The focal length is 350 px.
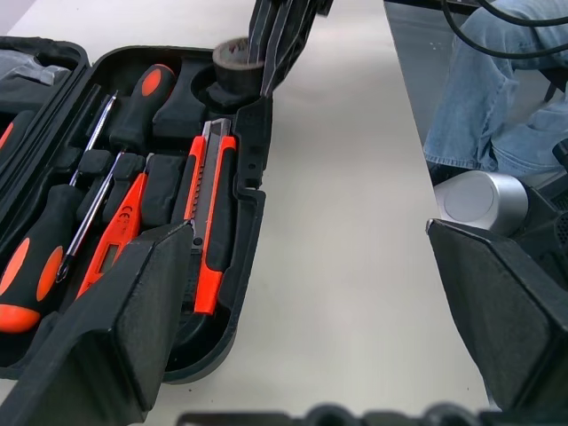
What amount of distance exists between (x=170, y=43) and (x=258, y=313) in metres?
0.285

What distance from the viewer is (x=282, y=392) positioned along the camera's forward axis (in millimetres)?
173

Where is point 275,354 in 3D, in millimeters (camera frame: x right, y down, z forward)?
(-5, 74, 183)

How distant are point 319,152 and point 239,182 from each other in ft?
0.269

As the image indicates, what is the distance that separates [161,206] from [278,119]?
0.412 feet

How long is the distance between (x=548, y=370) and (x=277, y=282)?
0.506ft

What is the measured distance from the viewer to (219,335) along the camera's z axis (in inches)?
6.82

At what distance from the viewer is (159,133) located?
0.243m

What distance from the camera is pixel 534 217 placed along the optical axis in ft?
1.062

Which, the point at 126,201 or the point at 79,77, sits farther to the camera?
the point at 79,77

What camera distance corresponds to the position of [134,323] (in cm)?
6.3

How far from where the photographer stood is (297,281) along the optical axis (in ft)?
0.677

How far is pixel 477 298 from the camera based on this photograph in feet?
0.257

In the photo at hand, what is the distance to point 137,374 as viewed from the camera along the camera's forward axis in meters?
0.064

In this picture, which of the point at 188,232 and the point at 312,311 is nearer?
the point at 188,232

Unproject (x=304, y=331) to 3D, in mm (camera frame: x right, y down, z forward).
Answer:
(11, 64, 190)

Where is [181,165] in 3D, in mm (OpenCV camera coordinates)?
(-66, -31, 224)

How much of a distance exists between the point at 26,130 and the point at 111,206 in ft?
0.283

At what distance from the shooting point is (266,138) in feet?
0.775

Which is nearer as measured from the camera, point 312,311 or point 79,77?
point 312,311

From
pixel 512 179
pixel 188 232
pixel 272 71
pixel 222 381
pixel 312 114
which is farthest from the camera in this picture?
pixel 512 179

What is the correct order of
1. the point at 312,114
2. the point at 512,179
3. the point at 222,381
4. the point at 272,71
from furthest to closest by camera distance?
the point at 512,179
the point at 312,114
the point at 272,71
the point at 222,381

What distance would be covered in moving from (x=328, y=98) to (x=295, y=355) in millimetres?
210
